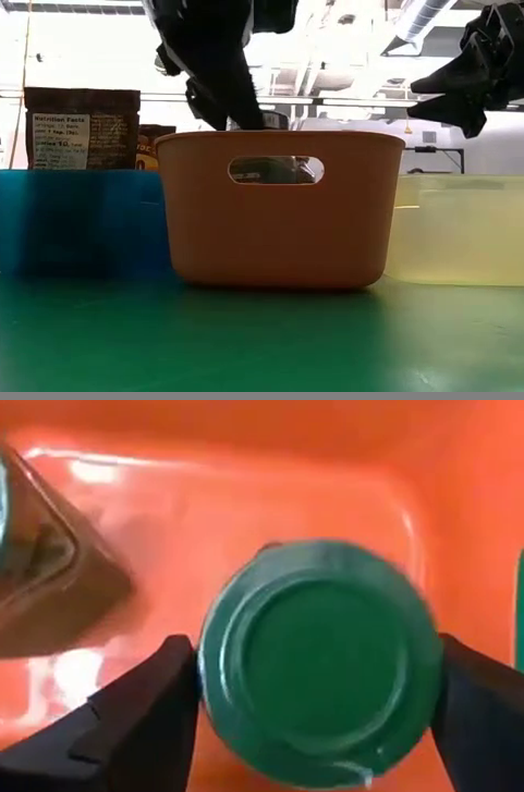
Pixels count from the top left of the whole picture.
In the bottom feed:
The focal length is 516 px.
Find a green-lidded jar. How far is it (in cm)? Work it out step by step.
Location: (316, 661)
Endpoints: (320, 540), (320, 789)
Span in pixels = 789 − 540 = 249 px
Physical span ≈ 4.2 cm
Distance from the camera = focal length × physical span / span in pixels = 516 × 4.2 / 249 = 8.7 cm
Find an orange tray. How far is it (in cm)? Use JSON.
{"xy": [511, 457], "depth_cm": 15.9}
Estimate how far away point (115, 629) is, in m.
0.20
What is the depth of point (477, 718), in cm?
8.1
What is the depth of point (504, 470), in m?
0.16
